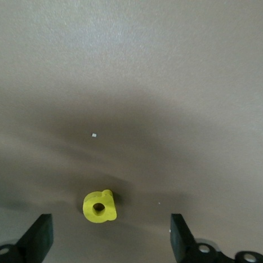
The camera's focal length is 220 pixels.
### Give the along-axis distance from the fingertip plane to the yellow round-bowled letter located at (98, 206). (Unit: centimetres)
1.3 cm

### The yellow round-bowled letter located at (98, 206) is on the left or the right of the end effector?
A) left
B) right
A

